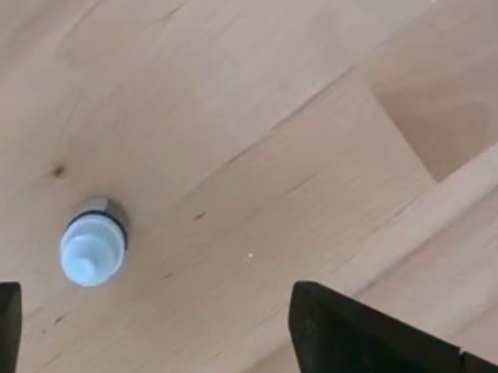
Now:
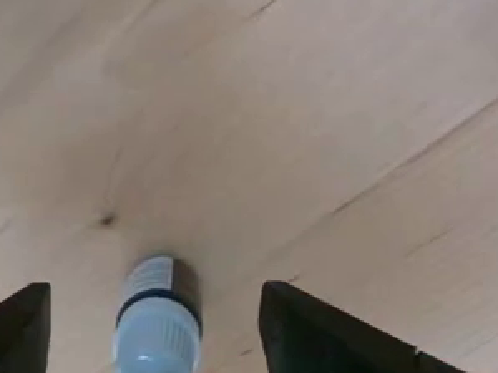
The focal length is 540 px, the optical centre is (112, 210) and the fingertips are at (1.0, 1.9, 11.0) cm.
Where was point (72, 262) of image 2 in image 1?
[30, 205]
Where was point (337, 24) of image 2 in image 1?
[224, 25]
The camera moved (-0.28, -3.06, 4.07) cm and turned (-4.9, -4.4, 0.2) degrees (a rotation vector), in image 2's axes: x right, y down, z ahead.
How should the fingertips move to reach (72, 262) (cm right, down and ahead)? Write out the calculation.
In image 1: (30, 205)
Lens distortion: small
Corrected for the turn = (30, 205) rotated by (4.9, 4.4, -0.2) degrees = (72, 159)
Disparity in y = 159 - 262 = -103 px
Pixels from centre = 159 - 210 = -51 px
Depth = (focal length * move down - pixels from centre * move ahead) / disparity = (540 * (-3.06) - (-51) * 4.07) / (-103) = (-1652.4 - (-207.57)) / (-103) = -1444.83 / (-103) = 14.0 cm
Right of the camera = (x - centre x) * depth / focal length = (72 - 112) * 14.0 / 540 = -1.0 cm
Down from the camera = (y - centre y) * depth / focal length = (262 - 210) * 14.0 / 540 = 1.3 cm
From the fingertips = (right, down, depth) - fingertips = (-1.0, 1.3, 14.0) - (1.0, 1.9, 11.0) = (-2.0, -0.6, 3.0) cm
Would closing now pinch that exact spot? no
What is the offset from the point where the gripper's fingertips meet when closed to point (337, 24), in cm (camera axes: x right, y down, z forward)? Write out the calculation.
In image 1: (224, 25)
Lens distortion: small
Corrected for the turn = (224, 25) rotated by (4.9, 4.4, -0.2) degrees = (272, -33)
Disparity in x = 272 - 337 = -65 px
Pixels from centre = 272 - 112 = 160 px
Depth = (focal length * move right - pixels from centre * move ahead) / disparity = (540 * (-0.28) - 160 * 4.07) / (-65) = (-151.2 - 651.2) / (-65) = -802.4 / (-65) = 12.3 cm
Right of the camera = (x - centre x) * depth / focal length = (337 - 112) * 12.3 / 540 = 5.1 cm
Down from the camera = (y - centre y) * depth / focal length = (24 - 210) * 12.3 / 540 = -4.2 cm
From the fingertips = (right, down, depth) - fingertips = (5.1, -4.2, 12.3) - (1.0, 1.9, 11.0) = (4.1, -6.1, 1.3) cm
Would closing now pinch that exact spot? no
